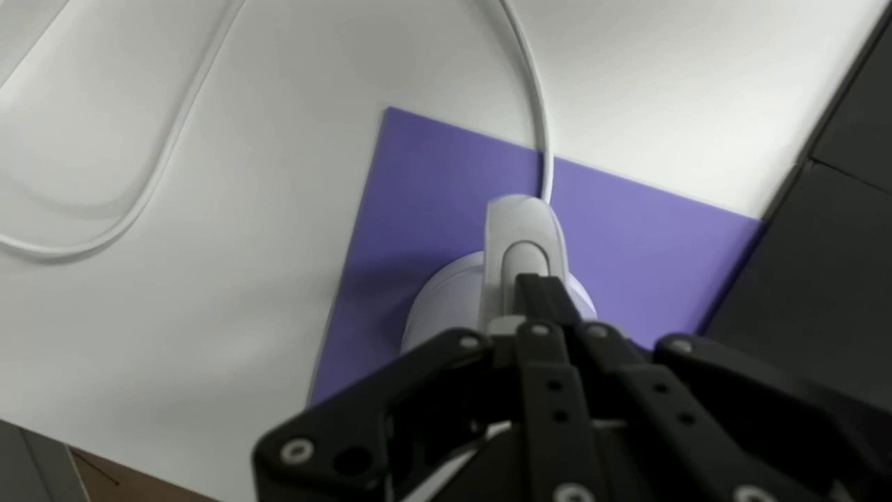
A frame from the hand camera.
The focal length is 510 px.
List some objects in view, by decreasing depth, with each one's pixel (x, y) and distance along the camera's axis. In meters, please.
- purple square mat: [652, 263], 0.345 m
- white cable: [539, 106], 0.325 m

